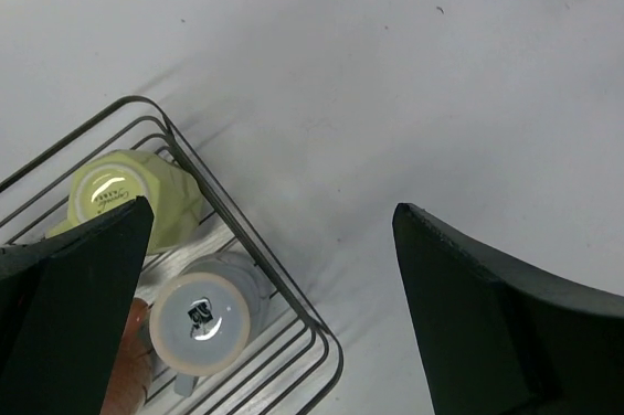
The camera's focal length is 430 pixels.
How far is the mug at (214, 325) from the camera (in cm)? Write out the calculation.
Actual size: about 6.5 cm
Edge pixels: (176, 278), (238, 355)
Size in the image = sqrt((238 - 176)^2 + (355 - 278)^2) = 99 px
Distance from the camera = focal length * actual size / size in the image = 430 * 6.5 / 99 = 28.2 cm
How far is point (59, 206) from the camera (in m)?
0.407
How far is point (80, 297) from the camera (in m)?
0.101
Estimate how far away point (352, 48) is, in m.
0.443
